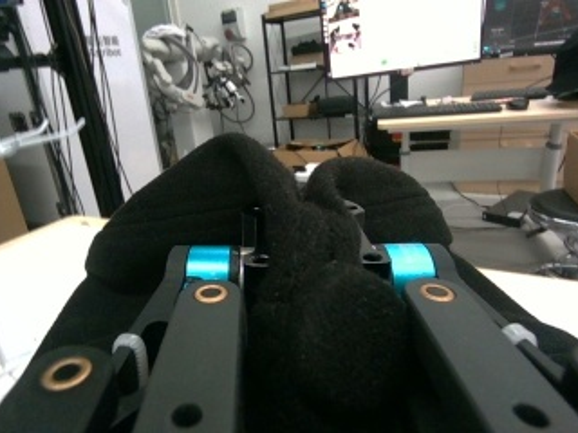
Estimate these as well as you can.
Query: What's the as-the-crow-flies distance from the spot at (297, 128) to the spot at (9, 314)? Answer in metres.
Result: 3.036 metres
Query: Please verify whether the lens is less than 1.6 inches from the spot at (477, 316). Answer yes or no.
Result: No
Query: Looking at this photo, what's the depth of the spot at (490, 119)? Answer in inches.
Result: 51.4 inches
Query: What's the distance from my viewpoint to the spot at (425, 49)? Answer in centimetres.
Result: 156.3 centimetres
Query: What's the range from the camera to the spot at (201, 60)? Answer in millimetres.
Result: 2938 millimetres
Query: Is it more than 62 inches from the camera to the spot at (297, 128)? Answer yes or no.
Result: Yes
